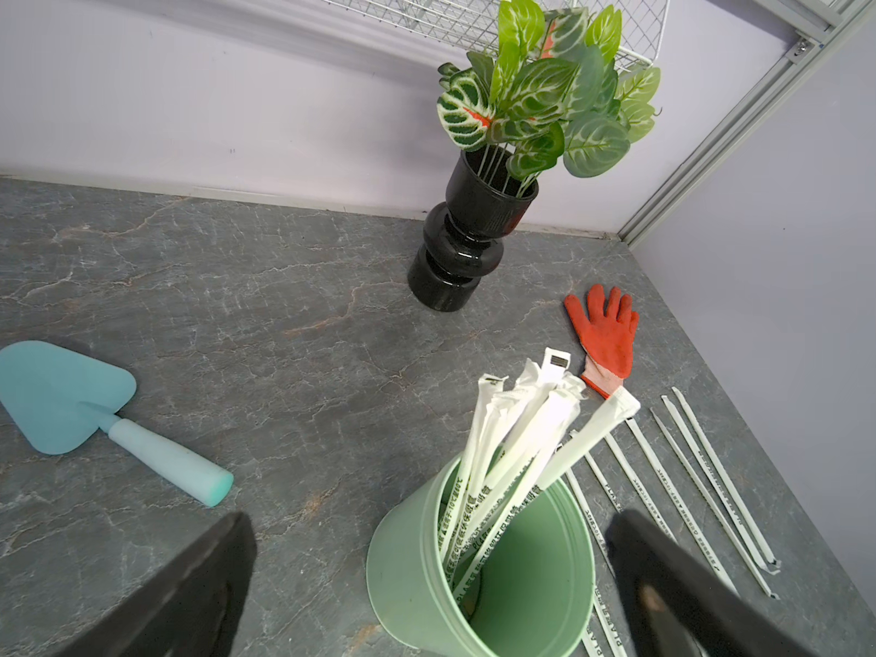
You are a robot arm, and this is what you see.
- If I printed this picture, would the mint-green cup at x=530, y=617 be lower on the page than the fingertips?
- Yes.
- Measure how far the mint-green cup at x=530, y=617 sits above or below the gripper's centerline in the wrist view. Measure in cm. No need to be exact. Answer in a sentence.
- In the gripper's own frame, the mint-green cup at x=530, y=617's up/down displacement from the approach line is 18 cm down.
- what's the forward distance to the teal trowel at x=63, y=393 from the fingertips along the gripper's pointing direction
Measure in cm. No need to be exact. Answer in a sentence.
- The approach depth from the fingertips to the teal trowel at x=63, y=393 is about 18 cm.
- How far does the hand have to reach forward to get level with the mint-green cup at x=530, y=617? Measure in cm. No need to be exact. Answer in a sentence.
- Counting only the direction the gripper points, the mint-green cup at x=530, y=617 is ahead of the jaw tips by 7 cm.
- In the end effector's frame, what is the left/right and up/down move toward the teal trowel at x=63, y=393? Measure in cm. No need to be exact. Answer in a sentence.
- In the gripper's frame, pointing the fingers straight at the teal trowel at x=63, y=393 calls for a shift of 29 cm left and 9 cm down.
